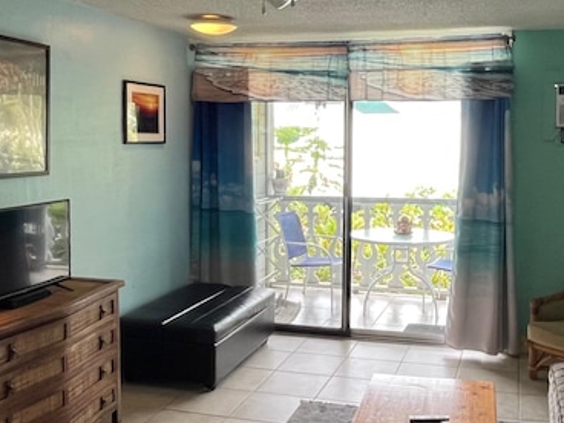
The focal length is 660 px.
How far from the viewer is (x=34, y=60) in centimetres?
375

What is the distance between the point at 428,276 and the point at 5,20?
4.11 metres

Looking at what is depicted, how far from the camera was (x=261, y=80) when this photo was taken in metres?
5.29

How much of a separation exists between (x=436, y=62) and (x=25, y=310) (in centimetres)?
321

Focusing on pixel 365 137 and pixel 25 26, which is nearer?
pixel 25 26

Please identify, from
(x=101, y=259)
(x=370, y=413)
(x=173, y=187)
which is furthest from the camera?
(x=173, y=187)

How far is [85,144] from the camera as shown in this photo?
4244 millimetres

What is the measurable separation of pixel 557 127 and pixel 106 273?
3299mm

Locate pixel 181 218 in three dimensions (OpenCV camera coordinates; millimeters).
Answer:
(-810, 52, 5485)

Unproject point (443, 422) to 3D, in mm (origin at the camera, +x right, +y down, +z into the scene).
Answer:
(687, 892, 2776)

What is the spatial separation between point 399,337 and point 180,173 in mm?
2202

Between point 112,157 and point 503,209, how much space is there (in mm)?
2780

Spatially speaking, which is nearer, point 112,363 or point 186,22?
point 112,363

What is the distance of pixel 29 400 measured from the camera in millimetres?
3128

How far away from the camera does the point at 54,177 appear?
400cm

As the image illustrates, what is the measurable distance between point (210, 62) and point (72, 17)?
1527 millimetres

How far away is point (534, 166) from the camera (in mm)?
4678

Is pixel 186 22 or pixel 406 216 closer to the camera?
pixel 186 22

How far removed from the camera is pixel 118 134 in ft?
15.0

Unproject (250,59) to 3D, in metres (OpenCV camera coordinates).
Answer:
(-0.25, -1.24, 5.33)

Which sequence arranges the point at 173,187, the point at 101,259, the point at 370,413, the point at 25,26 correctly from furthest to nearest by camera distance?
the point at 173,187, the point at 101,259, the point at 25,26, the point at 370,413

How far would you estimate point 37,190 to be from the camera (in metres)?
3.87

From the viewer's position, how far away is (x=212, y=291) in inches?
200
